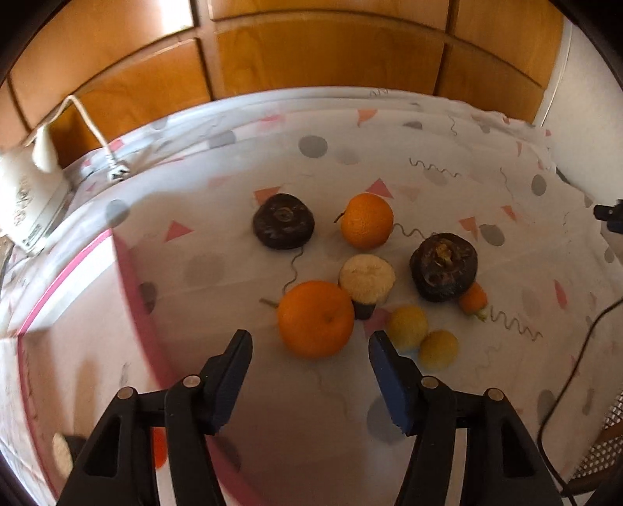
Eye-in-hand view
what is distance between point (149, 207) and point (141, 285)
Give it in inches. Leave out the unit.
3.4
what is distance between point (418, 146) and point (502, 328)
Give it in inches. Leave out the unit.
8.5
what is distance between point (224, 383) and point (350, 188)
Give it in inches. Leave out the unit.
7.2
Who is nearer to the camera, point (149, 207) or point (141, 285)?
point (141, 285)
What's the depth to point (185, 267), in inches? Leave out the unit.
6.3
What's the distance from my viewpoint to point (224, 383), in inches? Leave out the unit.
3.0
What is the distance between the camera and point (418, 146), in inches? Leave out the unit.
9.2
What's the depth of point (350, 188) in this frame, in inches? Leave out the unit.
8.0
